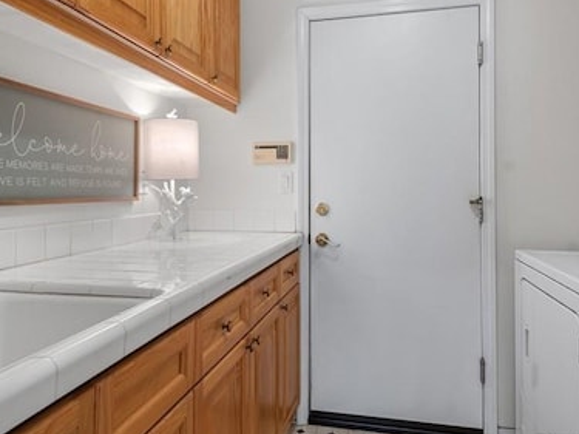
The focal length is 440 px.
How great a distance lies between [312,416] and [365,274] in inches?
30.4

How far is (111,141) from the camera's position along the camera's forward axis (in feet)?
5.63

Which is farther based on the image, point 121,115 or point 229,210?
point 229,210

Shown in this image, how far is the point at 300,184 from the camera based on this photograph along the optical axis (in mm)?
2251

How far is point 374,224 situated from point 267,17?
1.21 m

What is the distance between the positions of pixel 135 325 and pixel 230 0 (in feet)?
6.07

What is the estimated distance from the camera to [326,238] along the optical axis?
2242 mm

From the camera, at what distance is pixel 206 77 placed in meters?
1.84

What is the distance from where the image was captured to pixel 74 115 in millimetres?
1505

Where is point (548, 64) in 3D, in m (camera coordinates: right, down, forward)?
(1.18, -0.70, 1.97)

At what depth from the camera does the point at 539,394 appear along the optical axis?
1651mm

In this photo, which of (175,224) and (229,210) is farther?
(229,210)

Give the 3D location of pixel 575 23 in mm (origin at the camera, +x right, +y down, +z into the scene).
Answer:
(1293, -876, 1937)

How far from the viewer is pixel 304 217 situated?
227 centimetres

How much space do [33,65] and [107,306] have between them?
0.82 metres

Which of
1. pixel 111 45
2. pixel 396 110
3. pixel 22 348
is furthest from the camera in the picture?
pixel 396 110

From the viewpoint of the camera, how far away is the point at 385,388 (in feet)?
7.28

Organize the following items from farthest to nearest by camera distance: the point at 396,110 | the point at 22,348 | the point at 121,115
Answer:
1. the point at 396,110
2. the point at 121,115
3. the point at 22,348

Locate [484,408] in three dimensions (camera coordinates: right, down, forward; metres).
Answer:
(0.91, 0.88, 2.11)

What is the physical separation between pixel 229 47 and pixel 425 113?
3.29 ft

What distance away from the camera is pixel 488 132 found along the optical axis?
202 centimetres

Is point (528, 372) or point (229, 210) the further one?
point (229, 210)

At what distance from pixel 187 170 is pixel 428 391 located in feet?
5.05
